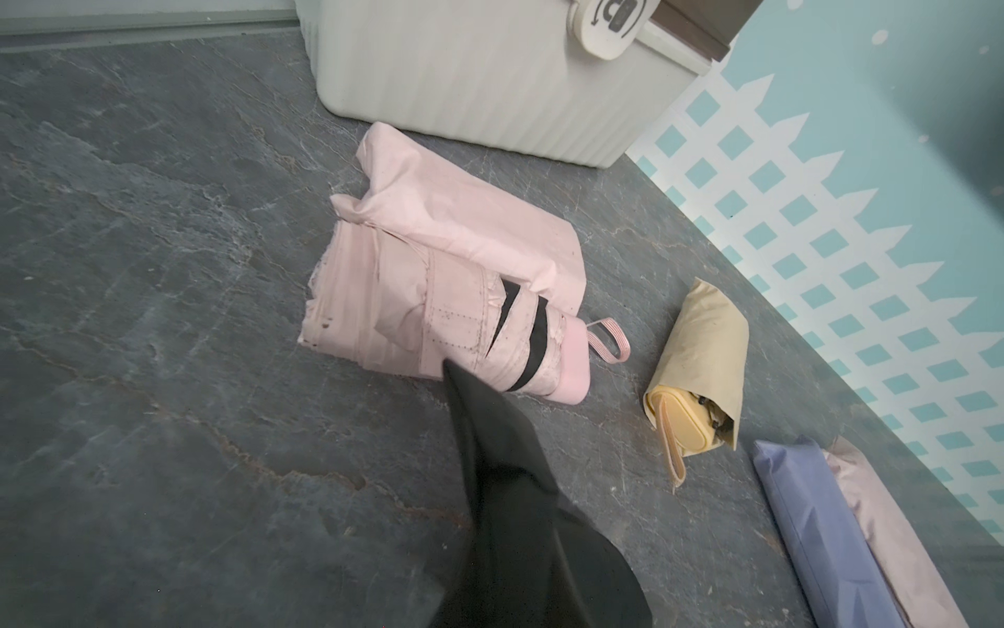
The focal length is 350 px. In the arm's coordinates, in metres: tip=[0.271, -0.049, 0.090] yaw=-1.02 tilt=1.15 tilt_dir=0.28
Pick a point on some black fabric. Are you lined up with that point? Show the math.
Black fabric: pixel (538, 334)
Where the gripper would land if it went straight down: (409, 526)
Offset right in the picture: about 0.044 m
Offset up in the picture: about 0.082 m
Picture right, in the arm's axes = (cos(yaw), sin(yaw)) = (cos(-1.02), sin(-1.02)) = (0.523, -0.852)
Picture up, in the arm's axes = (-sin(yaw), cos(yaw)) = (0.852, 0.523)
Move = offset right * picture right + offset up * picture up = 0.044 * (0.523, -0.852) + 0.082 * (0.852, 0.523) = (0.093, 0.005) m
New position = tip + move = (0.271, -0.049) + (0.093, 0.005) = (0.364, -0.044) m
Length of the move = sqrt(0.093^2 + 0.005^2) = 0.093 m
Lined up (within 0.02 m)? 0.093 >= 0.02, so no
